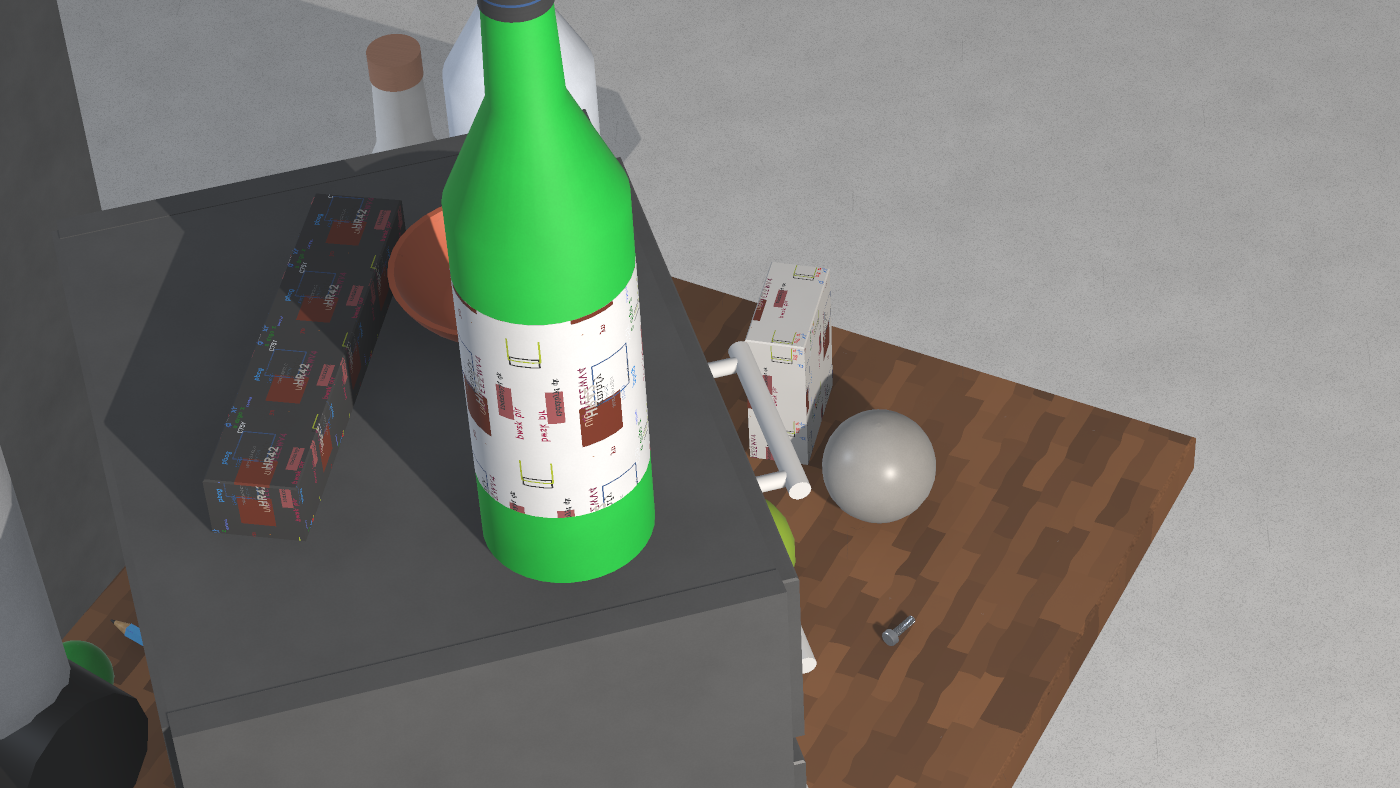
[request] How far off is the bolt located at x=897, y=631 from whoever took this picture?
[reply] 6.4 ft
[request] From this vantage point, how far off is the ball located at x=879, y=466?
[reply] 6.5 ft
[request] Compare the box located at x=793, y=353 with the surface at x=1267, y=763: which one is closer to the camera?
[reply] the box located at x=793, y=353
